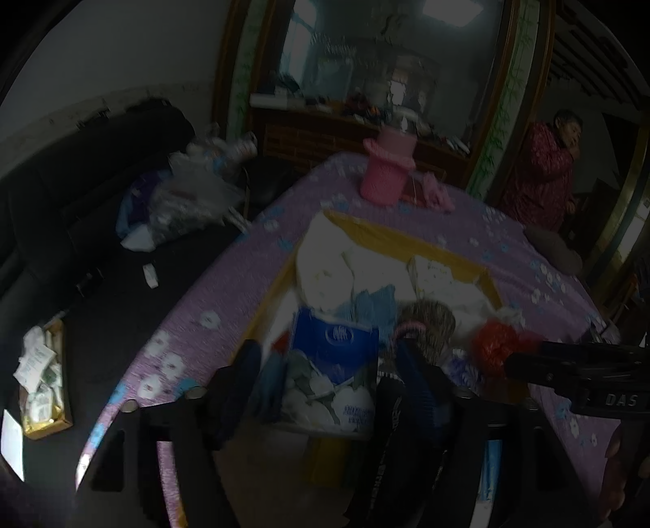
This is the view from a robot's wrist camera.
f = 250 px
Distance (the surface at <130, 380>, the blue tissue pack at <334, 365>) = 15.3 centimetres
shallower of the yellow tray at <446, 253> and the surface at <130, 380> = the surface at <130, 380>
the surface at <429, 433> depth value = 6.8 centimetres
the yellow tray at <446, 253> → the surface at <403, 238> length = 5.9 centimetres
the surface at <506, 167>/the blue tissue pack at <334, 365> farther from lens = the surface at <506, 167>
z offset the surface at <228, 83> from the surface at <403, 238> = 74.6 centimetres
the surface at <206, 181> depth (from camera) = 77.5 centimetres
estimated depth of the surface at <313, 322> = 15.1 centimetres
